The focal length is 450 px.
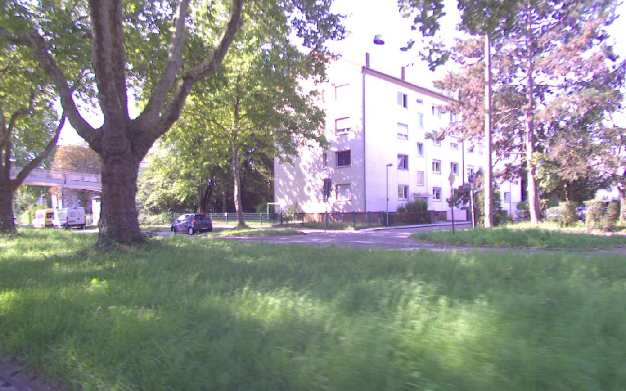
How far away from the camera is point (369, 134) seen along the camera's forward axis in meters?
37.6

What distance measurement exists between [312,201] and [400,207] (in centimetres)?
802

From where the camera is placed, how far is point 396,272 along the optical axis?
273 inches

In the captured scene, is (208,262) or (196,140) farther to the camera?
(196,140)

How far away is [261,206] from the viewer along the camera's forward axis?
5208cm

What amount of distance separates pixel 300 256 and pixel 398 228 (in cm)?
2458

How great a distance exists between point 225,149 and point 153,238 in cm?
2558

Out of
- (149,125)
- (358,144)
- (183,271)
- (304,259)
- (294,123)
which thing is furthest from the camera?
(358,144)

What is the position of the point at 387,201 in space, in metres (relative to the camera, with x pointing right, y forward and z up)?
(5.59, 33.76, -0.48)

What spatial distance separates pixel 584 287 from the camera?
5006 mm

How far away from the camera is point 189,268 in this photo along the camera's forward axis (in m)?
7.51

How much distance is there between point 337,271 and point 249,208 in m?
44.7

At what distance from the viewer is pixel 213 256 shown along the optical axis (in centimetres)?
948

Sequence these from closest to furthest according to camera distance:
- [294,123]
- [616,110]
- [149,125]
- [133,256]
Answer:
[133,256] < [149,125] < [616,110] < [294,123]

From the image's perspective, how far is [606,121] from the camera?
980 inches

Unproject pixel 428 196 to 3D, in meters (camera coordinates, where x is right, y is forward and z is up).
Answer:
(11.06, 42.69, -0.12)

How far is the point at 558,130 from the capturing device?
78.3 ft

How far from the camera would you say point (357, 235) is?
26.7 meters

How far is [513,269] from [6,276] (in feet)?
29.1

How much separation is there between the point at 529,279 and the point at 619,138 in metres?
22.0

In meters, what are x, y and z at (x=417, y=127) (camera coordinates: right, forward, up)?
(10.06, 43.32, 6.35)

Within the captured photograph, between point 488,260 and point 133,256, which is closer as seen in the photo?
point 488,260

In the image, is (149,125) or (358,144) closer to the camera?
(149,125)
